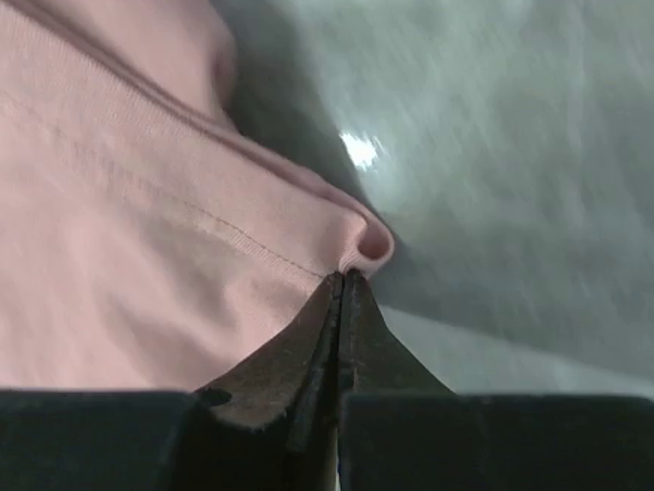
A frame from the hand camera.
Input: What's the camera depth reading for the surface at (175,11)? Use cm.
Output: 12.3
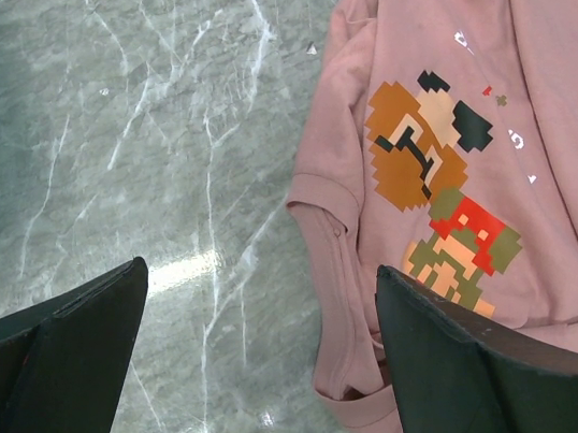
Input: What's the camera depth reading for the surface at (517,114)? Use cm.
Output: 37.1
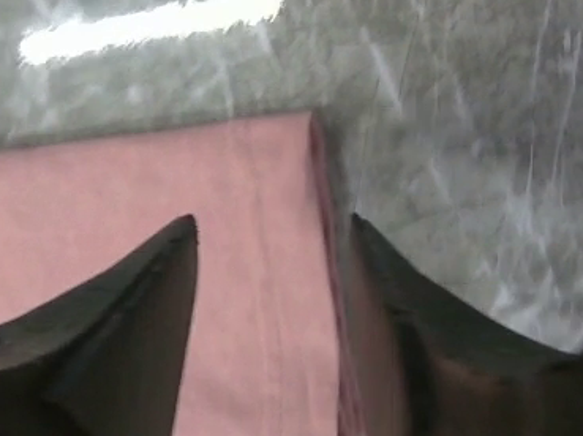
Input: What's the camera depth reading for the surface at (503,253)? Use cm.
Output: 17.7
